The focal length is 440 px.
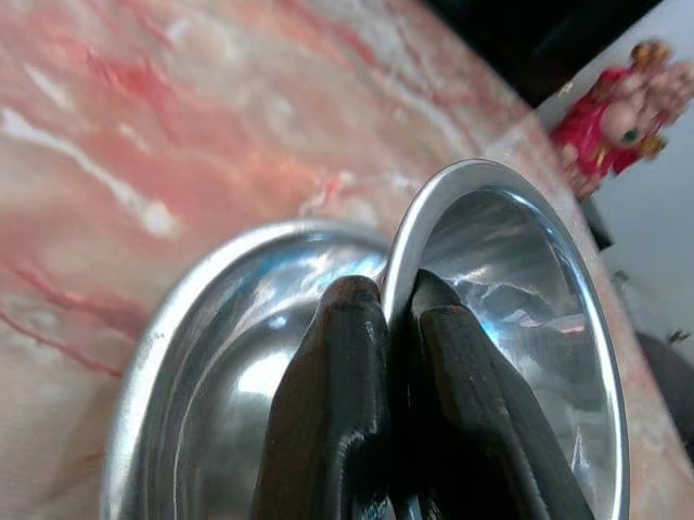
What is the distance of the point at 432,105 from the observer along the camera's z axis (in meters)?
0.459

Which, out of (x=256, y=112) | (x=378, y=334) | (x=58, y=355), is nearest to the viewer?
(x=378, y=334)

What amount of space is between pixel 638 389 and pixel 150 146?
1.477ft

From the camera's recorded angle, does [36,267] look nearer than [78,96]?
Yes

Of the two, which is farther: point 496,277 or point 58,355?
point 496,277

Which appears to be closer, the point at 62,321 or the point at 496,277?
the point at 62,321

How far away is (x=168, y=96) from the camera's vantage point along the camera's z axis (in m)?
0.214

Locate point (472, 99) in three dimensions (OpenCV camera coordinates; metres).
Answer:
(0.156, -0.216, 0.577)

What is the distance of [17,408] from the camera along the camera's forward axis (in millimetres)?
113

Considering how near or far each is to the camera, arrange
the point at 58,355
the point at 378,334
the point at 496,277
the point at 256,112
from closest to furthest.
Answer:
the point at 378,334
the point at 58,355
the point at 496,277
the point at 256,112

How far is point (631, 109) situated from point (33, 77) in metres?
1.511

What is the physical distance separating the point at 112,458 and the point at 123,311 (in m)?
0.060

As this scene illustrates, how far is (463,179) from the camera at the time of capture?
0.373 feet

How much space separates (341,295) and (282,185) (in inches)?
6.55

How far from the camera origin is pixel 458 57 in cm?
65.0

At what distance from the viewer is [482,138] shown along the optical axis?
0.508m

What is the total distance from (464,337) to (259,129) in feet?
0.688

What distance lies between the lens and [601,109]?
1.308 metres

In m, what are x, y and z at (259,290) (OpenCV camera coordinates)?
(-0.036, 0.011, 0.167)

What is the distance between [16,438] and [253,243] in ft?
0.271

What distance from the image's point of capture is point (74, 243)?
147mm

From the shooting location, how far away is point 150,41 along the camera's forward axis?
22.8 cm

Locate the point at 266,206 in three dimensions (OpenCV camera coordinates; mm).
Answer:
(-43, -28, 216)
